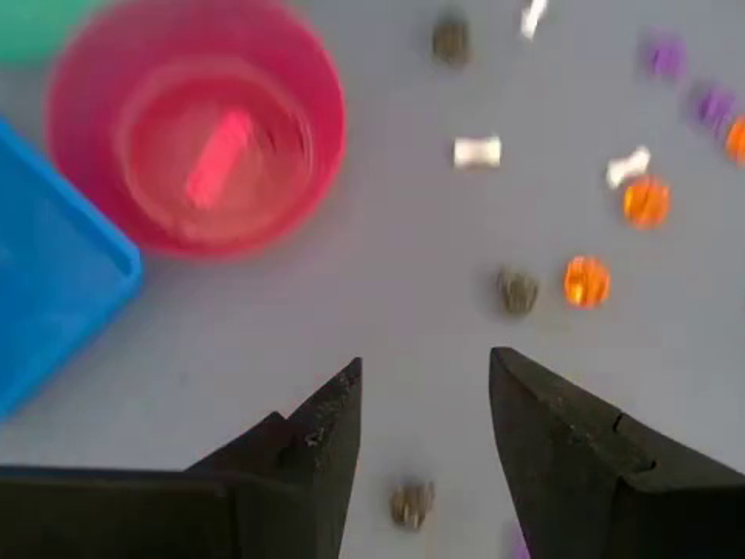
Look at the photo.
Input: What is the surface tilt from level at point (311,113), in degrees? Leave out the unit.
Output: 68
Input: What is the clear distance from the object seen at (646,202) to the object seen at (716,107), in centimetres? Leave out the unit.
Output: 5
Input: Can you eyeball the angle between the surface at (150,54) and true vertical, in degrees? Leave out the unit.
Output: 22
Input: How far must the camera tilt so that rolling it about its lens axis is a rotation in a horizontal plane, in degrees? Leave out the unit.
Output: 11
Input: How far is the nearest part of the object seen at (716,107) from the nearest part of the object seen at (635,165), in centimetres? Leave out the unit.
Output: 4
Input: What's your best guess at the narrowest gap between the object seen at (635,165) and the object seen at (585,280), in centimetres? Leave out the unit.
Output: 4
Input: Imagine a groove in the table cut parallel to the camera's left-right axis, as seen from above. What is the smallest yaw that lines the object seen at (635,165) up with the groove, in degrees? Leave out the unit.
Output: 29
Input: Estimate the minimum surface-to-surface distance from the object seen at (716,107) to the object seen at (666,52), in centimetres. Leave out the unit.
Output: 2
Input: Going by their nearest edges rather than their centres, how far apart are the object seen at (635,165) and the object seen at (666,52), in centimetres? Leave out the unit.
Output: 4
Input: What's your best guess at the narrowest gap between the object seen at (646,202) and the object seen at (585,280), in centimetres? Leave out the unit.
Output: 3
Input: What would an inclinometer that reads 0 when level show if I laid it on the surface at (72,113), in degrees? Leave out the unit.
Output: 77
